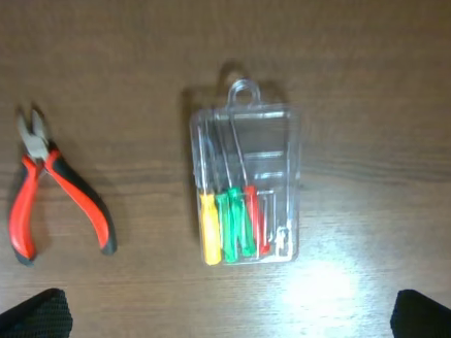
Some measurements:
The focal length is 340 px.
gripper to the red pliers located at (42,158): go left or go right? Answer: left
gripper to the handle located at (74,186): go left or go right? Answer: left
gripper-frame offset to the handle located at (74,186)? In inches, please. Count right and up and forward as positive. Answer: (-4.2, -1.0, 5.3)
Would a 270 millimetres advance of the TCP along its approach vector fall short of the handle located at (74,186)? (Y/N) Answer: N.
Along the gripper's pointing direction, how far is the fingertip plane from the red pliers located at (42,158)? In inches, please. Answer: 5.3
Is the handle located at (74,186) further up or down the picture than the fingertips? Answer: Up.
